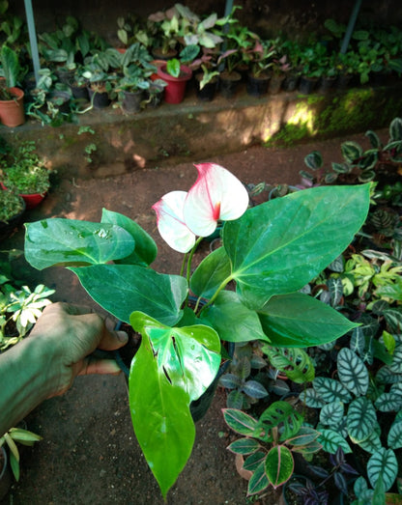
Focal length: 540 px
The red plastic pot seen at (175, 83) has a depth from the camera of 1.4 metres.
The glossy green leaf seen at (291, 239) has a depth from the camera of 0.5 metres.
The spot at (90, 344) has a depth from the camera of 0.6 metres.
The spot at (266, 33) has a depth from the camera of 1.7 metres.
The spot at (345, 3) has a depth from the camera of 1.7 metres.
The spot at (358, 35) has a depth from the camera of 1.7 metres.
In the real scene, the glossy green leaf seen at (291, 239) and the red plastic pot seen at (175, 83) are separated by 1.0 metres, point to point.
